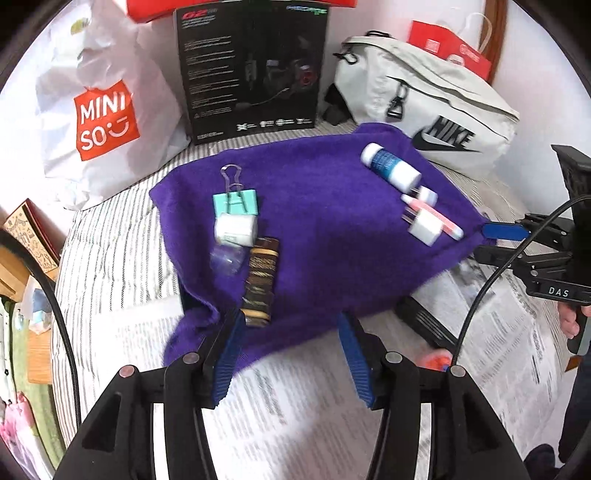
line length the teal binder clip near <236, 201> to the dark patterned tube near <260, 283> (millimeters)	90
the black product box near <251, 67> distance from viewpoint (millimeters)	230
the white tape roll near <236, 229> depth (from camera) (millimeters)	187
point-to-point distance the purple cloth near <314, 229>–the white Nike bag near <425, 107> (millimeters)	278
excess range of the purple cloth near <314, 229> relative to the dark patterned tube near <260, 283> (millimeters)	44
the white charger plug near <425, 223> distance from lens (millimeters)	204
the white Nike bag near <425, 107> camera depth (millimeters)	250
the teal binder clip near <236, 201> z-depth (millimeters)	217
